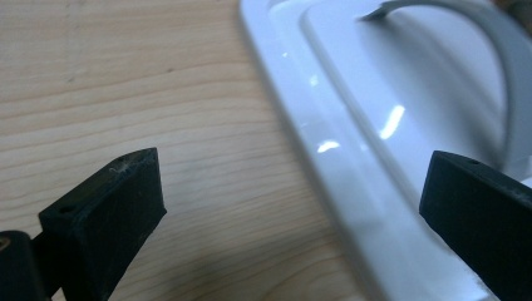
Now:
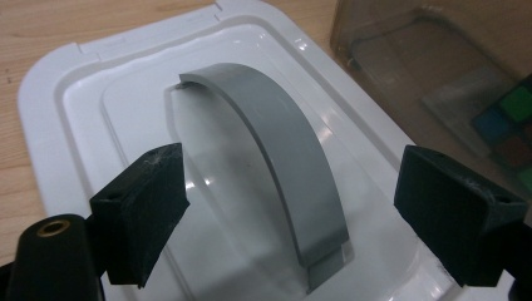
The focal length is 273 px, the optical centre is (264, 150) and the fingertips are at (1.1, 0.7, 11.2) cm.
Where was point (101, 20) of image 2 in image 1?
out of view
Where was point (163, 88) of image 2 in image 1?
[353, 17]
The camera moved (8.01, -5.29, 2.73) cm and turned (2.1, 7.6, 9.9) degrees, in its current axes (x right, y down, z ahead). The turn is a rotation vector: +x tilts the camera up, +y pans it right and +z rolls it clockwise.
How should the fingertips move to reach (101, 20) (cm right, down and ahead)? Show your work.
Same point in image 1: out of view, so can't triangulate
Depth ≈ 18.8 cm
Right of the camera ≈ -11.4 cm
Down from the camera ≈ -9.0 cm
From the fingertips = (right, down, depth) − fingertips = (-11.4, -9.0, 18.8) − (1.1, 0.7, 11.2) = (-12.5, -9.7, 7.6) cm
Between the fingers? no
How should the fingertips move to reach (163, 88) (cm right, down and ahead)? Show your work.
Same point in image 1: (353, 17)
Lens distortion: small
Without the rotation = (353, 17) rotated by (-2.1, -7.6, -9.9) degrees = (291, 23)
Parallax in x = 291 − 163 = 128 px
Pixels from centre = 291 − 264 = 27 px
Depth = (focal length × move right − pixels from centre × move ahead) ÷ parallax = (273 × 8.01 − 27 × 2.73) ÷ 128 = (2186.73 − 73.71) ÷ 128 = 2113.02 ÷ 128 = 16.5 cm
Right of the camera = (x − centre x) × depth ÷ focal length = (163 − 264) × 16.5 ÷ 273 = -6.1 cm
Down from the camera = (y − centre y) × depth ÷ focal length = (88 − 150) × 16.5 ÷ 273 = -3.7 cm
From the fingertips = (right, down, depth) − fingertips = (-6.1, -3.7, 16.5) − (1.1, 0.7, 11.2) = (-7.2, -4.4, 5.3) cm
Between the fingers? no
